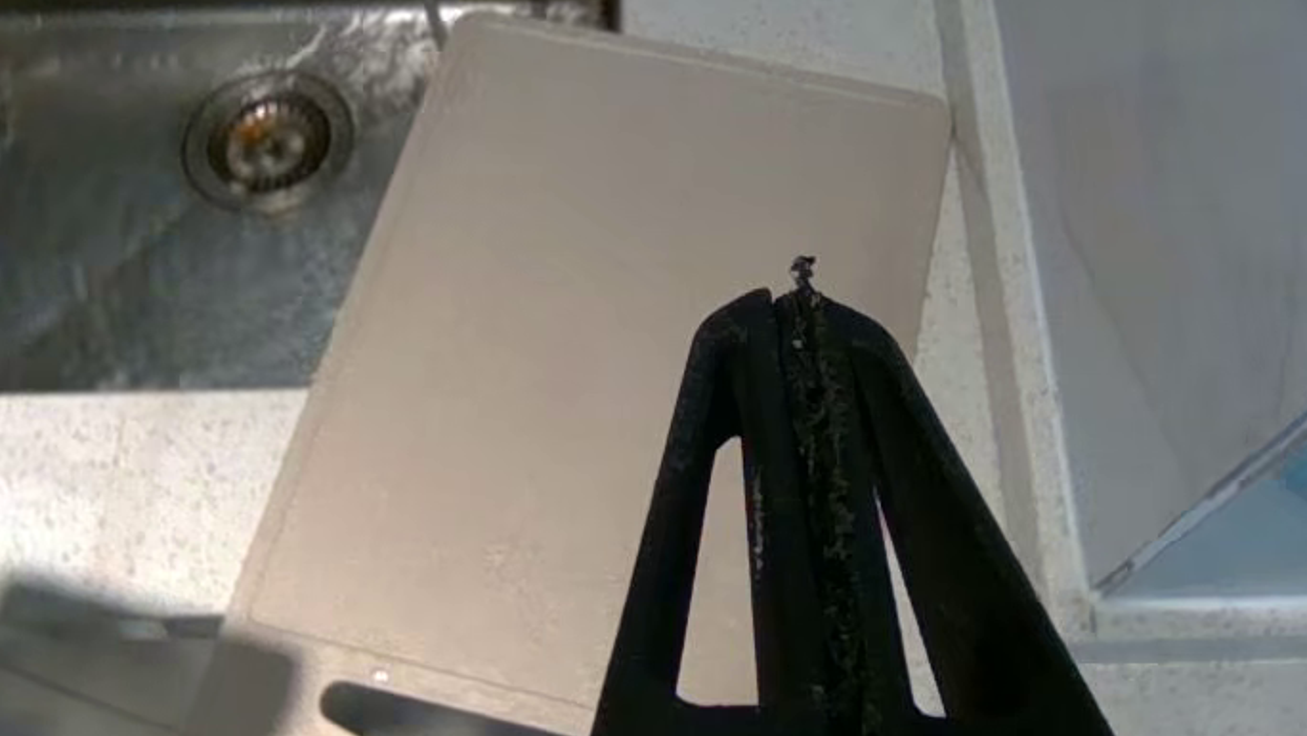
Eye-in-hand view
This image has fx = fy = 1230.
With the gripper camera view in mind, would the drain at pixel [274, 121] be wider than 6.3cm? Answer yes or no. Yes.
Toward which side of the frame must the drain at pixel [274, 121] be moved to get to the cutting board at pixel [631, 169]? Say left or right. Right.
